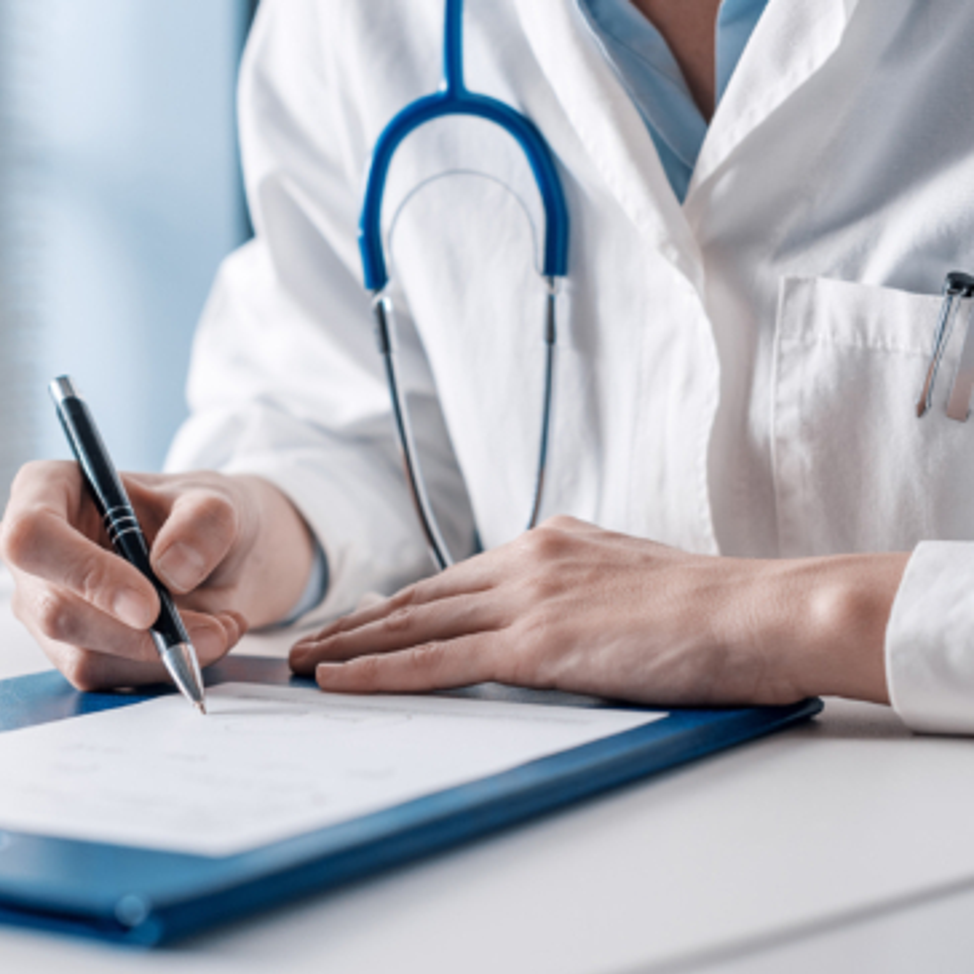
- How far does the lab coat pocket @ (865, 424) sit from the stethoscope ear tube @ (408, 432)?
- 20.2 cm
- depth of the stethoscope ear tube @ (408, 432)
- 94.0 cm
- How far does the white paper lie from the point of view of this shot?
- 57.9 cm
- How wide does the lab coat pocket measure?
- 10.1 cm
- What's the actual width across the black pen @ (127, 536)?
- 1.1 cm
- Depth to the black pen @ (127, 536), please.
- 73.7 cm
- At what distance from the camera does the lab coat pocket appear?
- 82.3 cm
